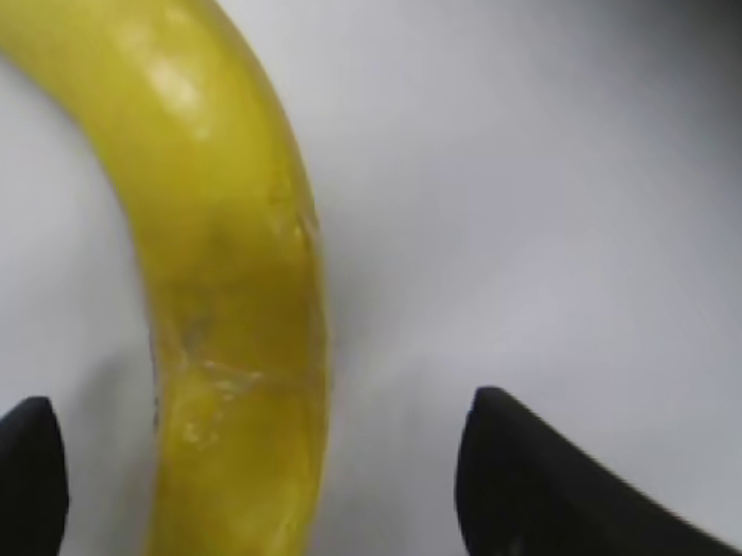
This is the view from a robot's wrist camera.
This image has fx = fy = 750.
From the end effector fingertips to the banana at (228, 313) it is 25 millimetres.
